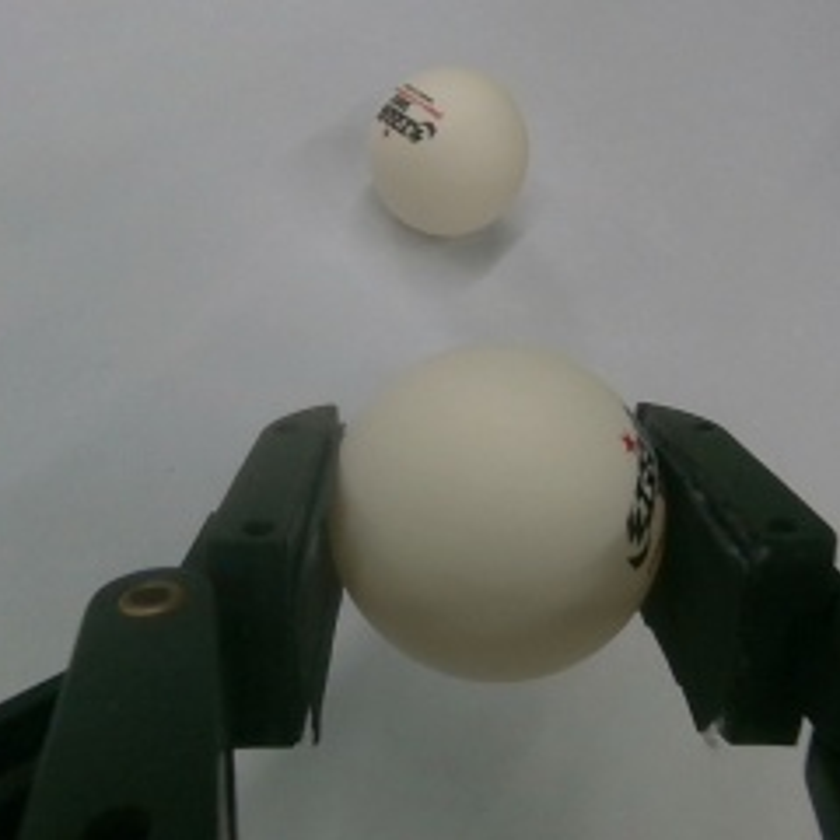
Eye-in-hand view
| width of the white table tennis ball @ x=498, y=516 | 3.3 centimetres. |
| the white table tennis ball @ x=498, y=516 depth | 6.7 centimetres. |
